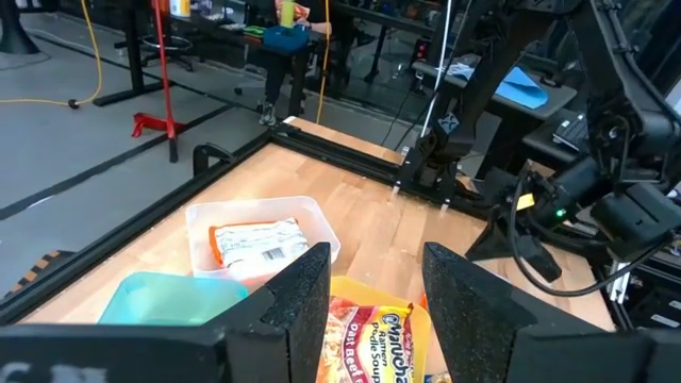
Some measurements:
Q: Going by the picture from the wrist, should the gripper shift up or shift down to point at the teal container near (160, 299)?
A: down
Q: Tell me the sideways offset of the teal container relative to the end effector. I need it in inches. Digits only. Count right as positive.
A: -9
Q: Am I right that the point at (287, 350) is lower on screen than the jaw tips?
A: yes
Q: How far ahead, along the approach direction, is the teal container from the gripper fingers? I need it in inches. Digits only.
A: 9
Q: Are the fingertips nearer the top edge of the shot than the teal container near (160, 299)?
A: yes
